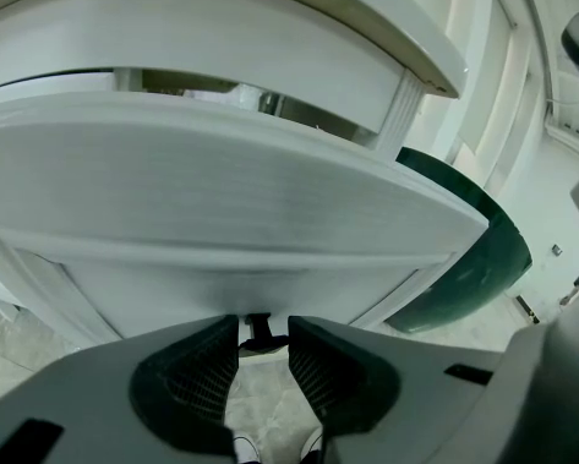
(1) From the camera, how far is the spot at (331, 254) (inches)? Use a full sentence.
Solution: From where the picture was taken, the spot at (331, 254) is about 3.5in away.
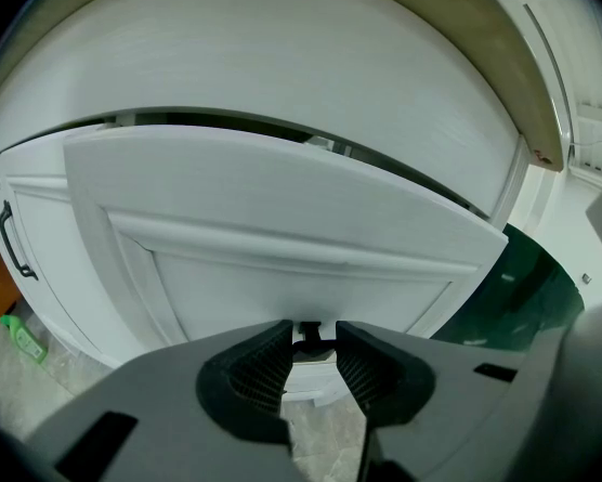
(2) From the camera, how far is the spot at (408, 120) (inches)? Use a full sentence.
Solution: From where the picture was taken, the spot at (408, 120) is about 2.6in away.
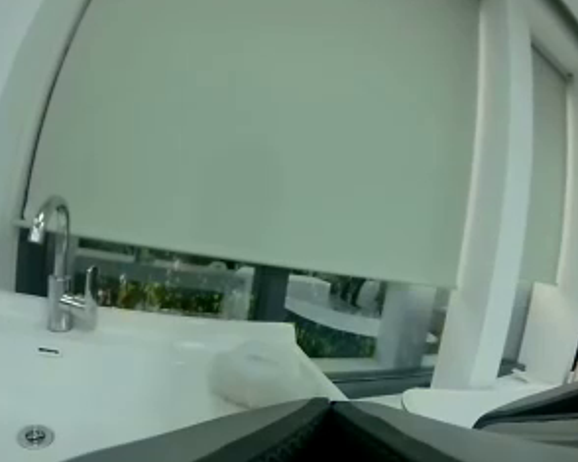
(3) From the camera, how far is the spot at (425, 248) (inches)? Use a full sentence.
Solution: From where the picture was taken, the spot at (425, 248) is about 42.4in away.
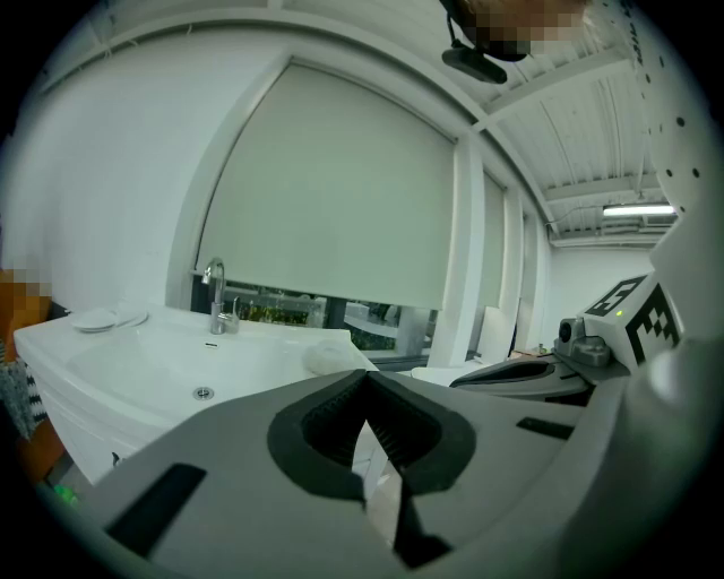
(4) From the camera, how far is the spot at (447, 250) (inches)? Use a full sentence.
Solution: From where the picture was taken, the spot at (447, 250) is about 48.0in away.
